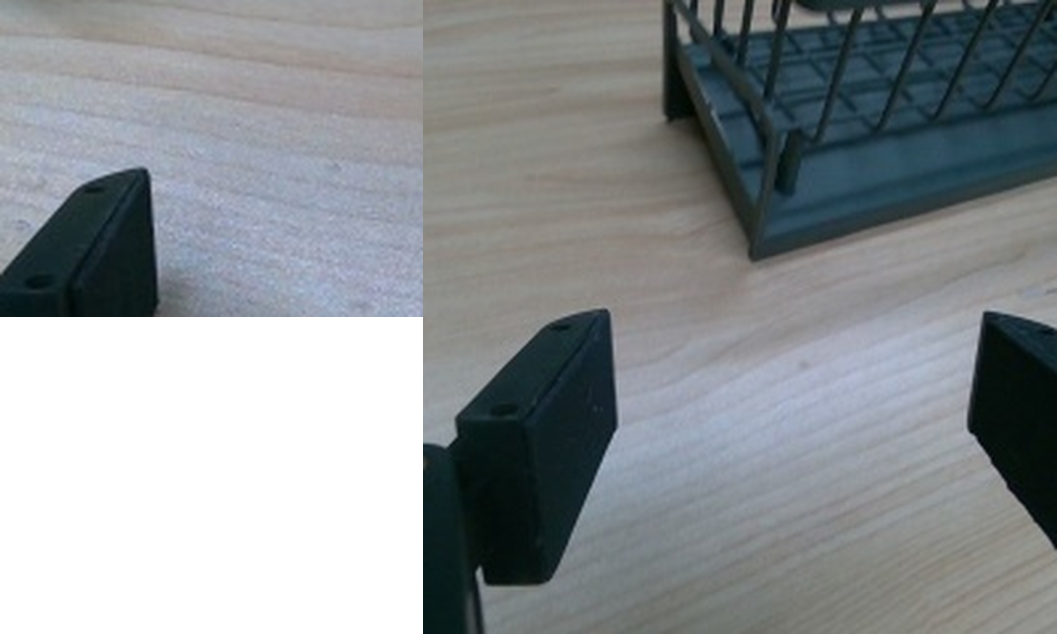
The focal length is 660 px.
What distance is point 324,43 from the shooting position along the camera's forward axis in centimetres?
13.4

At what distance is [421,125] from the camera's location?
0.400 feet

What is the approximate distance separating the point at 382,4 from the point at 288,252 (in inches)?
2.38

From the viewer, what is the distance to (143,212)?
0.294 feet

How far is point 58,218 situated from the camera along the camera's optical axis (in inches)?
3.20

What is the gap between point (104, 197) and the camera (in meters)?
0.09

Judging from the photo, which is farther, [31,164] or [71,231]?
[31,164]

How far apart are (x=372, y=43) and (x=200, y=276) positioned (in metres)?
0.06

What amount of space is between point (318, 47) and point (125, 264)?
2.80 inches

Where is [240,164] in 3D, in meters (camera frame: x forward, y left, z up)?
(0.121, -0.006, -0.001)

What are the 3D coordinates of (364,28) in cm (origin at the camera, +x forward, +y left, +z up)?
(13.5, -3.2, 2.7)

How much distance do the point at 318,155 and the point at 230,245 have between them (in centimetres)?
2.4

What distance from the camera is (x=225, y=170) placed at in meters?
0.12

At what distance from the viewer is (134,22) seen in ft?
0.46

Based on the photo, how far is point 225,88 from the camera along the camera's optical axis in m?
0.13

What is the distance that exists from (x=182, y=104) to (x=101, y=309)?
0.06 m

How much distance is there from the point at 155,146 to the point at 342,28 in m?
0.05

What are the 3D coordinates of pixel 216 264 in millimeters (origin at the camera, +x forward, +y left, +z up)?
(111, -1, -18)

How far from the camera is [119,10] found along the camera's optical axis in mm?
143
